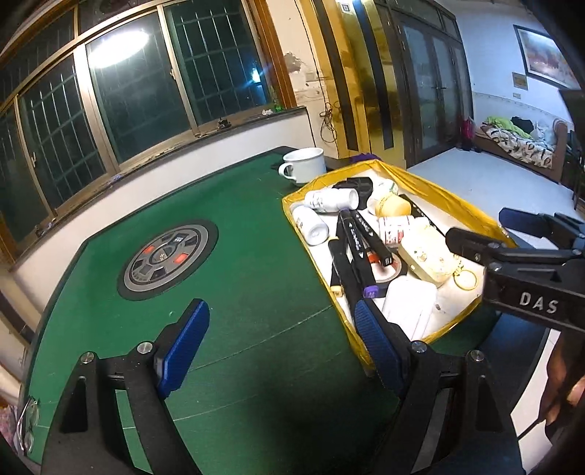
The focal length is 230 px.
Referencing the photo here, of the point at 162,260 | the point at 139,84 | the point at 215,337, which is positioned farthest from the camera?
the point at 139,84

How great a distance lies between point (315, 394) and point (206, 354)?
114 millimetres

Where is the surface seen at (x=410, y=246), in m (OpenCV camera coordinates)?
(0.121, 0.006, 0.187)

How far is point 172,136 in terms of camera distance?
1.29 meters

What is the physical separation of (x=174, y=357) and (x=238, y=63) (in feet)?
6.08

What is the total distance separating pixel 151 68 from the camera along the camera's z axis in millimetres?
1008

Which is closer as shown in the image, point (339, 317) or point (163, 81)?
point (339, 317)

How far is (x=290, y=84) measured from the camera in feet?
4.26

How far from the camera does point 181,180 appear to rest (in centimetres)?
130.6

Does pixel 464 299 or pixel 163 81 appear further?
pixel 163 81

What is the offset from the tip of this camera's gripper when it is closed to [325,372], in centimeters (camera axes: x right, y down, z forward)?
(3.6, 7.3, 2.8)

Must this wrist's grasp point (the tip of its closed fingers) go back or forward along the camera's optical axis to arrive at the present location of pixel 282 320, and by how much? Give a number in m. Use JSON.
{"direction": "forward", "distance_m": 0.083}

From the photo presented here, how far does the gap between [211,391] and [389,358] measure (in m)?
0.17

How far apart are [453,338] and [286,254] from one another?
223mm

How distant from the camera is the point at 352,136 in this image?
149.8 centimetres

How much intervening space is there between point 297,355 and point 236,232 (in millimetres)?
246

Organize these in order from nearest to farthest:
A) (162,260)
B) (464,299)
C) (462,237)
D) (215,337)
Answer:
(462,237)
(464,299)
(215,337)
(162,260)

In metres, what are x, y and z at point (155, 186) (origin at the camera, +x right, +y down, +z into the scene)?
(-0.796, -0.343, 1.242)

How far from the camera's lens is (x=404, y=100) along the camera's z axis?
184.3 centimetres

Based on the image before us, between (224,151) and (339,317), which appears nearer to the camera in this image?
(339,317)

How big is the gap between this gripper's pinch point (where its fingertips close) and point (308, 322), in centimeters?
9.0

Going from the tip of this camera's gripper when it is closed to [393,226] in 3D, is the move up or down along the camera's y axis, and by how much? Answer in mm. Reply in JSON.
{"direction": "up", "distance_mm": 49}

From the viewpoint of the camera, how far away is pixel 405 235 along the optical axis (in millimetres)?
212

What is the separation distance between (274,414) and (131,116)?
171.9cm

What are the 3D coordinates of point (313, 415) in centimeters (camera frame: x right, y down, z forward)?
(2.4, 13.1, 13.0)

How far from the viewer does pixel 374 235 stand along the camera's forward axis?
22.4cm

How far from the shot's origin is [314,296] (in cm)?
23.0
